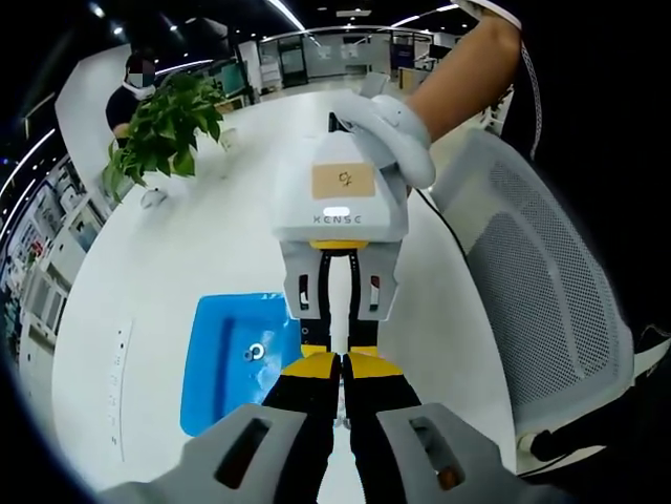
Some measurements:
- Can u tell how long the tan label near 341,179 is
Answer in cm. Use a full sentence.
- The object referred to as the tan label near 341,179 is roughly 2.5 cm long.
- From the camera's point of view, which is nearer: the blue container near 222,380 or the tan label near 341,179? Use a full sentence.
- Checking the blue container near 222,380 against the tan label near 341,179, the one with less depth is the tan label.
